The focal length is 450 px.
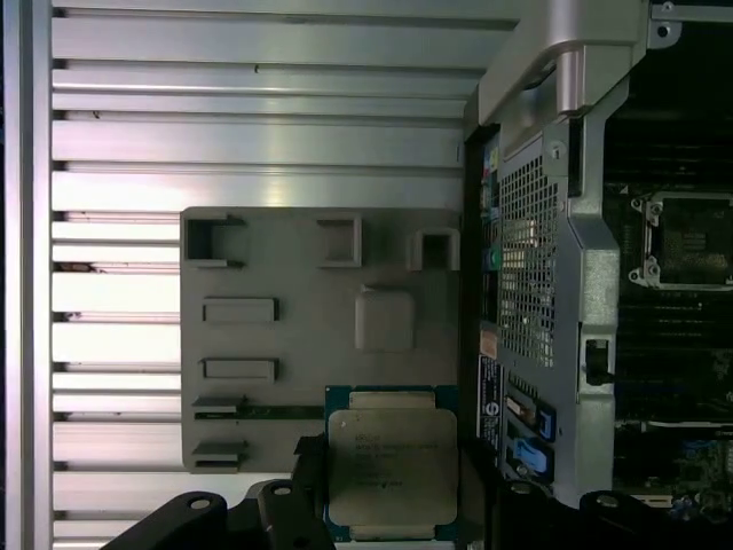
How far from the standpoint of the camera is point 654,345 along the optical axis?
0.35 m

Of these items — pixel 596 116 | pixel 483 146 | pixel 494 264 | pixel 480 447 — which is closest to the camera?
pixel 480 447

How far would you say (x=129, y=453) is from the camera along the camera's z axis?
1.176 ft

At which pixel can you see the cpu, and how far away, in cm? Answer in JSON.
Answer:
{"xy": [393, 463], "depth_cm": 14.4}

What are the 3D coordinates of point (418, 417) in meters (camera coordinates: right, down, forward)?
(0.017, 0.044, 0.146)

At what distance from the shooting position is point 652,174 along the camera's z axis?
34.6 cm

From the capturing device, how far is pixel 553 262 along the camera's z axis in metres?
0.22

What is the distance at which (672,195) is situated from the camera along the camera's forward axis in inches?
13.63

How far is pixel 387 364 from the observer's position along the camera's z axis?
0.36m

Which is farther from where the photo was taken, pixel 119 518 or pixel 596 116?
pixel 119 518

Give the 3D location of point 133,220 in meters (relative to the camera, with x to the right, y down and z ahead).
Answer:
(-0.183, -0.047, 0.354)

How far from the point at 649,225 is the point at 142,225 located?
1.291 feet

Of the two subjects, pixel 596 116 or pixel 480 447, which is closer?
pixel 480 447

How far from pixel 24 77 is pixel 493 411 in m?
0.45

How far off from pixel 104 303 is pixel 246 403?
13.8cm

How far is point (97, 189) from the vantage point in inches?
13.84

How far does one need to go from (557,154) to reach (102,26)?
35.4cm

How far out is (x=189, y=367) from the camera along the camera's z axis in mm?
350
